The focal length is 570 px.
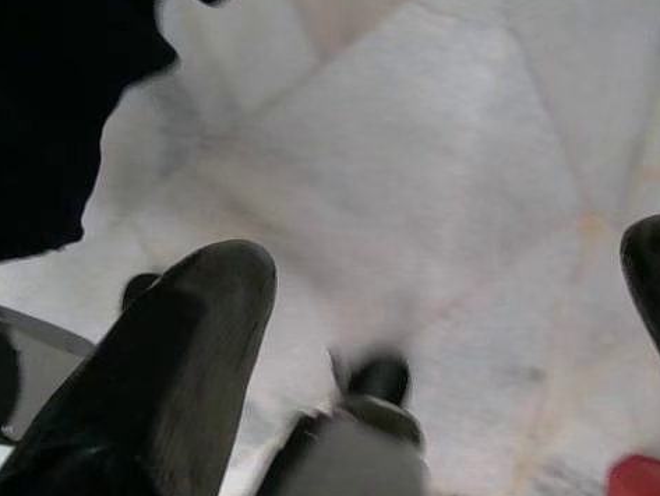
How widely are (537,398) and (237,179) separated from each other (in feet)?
1.381

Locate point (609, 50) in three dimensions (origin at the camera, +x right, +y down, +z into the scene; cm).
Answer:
(31.3, -22.1, 61.1)

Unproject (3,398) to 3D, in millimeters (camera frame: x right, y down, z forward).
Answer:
(-197, 92, 352)

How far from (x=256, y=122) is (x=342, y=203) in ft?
0.446

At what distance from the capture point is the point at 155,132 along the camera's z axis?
670 mm

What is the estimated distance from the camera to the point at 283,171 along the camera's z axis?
0.649 metres

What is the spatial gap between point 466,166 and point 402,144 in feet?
0.251

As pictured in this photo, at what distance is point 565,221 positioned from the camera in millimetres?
609

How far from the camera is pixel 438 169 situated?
628 mm

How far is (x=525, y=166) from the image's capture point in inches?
24.31

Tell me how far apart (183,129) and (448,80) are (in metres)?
0.308

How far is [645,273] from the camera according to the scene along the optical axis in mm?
89

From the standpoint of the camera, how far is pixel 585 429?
60.1cm

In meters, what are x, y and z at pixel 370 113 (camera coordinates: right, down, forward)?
(0.047, -0.152, 0.640)

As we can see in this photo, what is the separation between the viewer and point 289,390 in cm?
64.2

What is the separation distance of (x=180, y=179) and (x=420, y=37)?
318 mm

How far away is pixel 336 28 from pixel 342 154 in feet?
0.471

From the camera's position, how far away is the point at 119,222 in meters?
0.673
